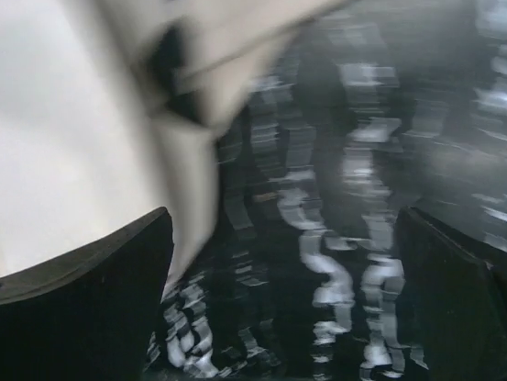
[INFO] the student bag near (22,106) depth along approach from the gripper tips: 9.5 cm
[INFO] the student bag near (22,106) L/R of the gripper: left
